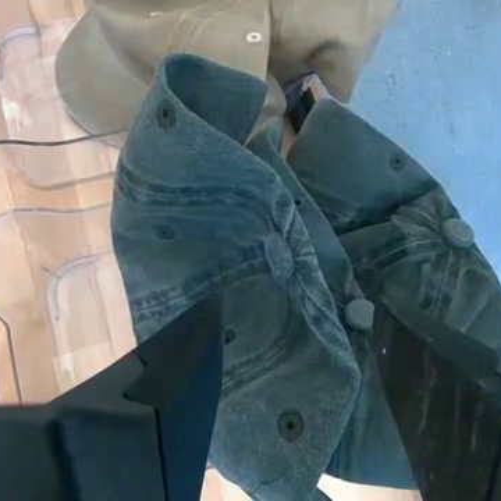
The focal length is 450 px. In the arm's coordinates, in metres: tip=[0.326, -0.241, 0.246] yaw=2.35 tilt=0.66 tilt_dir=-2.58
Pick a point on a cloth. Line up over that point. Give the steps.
Cloth: pixel (241, 215)
Where the gripper would land: (253, 346)
Gap right in the image ≈ -0.008 m
Gap up in the image ≈ 0.044 m
Image right, in the arm's axes = (cos(yaw), sin(yaw)) = (cos(2.35), sin(2.35)) = (-0.703, 0.711)
Image up, in the arm's axes = (-sin(yaw), cos(yaw)) = (-0.711, -0.703)
Move = gap right · image right + gap up · image up = -0.008 · (-0.703, 0.711) + 0.044 · (-0.711, -0.703) = (-0.026, -0.037) m
Target = tip + move = (0.326, -0.241) + (-0.026, -0.037) = (0.300, -0.278) m
Distance to move = √((-0.026)² + (-0.037)²) = 0.045 m
Lined up before the move (within 0.02 m)? 0.045 ≥ 0.02, so no
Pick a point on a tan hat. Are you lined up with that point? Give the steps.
Tan hat: pixel (281, 39)
Where the gripper would land: (253, 346)
Gap right in the image ≈ 0.026 m
Gap up in the image ≈ 0.186 m
Image right, in the arm's axes = (cos(yaw), sin(yaw)) = (cos(2.35), sin(2.35)) = (-0.703, 0.711)
Image up, in the arm's axes = (-sin(yaw), cos(yaw)) = (-0.711, -0.703)
Move = gap right · image right + gap up · image up = 0.026 · (-0.703, 0.711) + 0.186 · (-0.711, -0.703) = (-0.151, -0.112) m
Target = tip + move = (0.326, -0.241) + (-0.151, -0.112) = (0.175, -0.353) m
Distance to move = √((-0.151)² + (-0.112)²) = 0.188 m
Lined up (within 0.02 m)? 0.188 ≥ 0.02, so no
